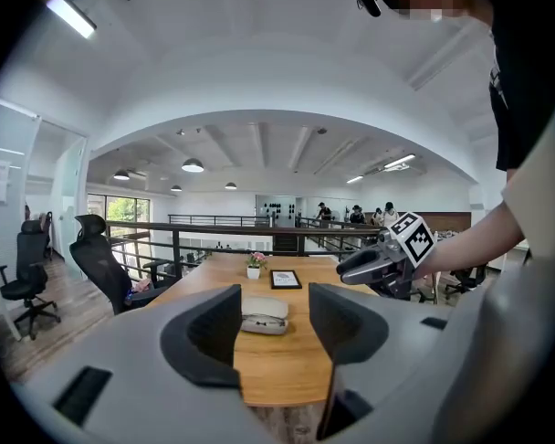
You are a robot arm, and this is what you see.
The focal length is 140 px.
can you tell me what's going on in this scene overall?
this looks like an upper level of an office, with a wooden table in front of the gripper and black office chairs off to the left. someone on the right is reaching over the table with a device that has a black and white marker on it. past the metal railing there are a few more people in the background.
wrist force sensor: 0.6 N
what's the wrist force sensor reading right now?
0.6 N
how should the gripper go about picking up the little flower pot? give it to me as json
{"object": "small potted flowers", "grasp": "close gently around the sides of the pot", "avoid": "squeezing the flowers", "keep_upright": true}
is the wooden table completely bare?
no, there are a few things sitting on it.
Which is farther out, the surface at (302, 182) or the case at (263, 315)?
surface at (302, 182)
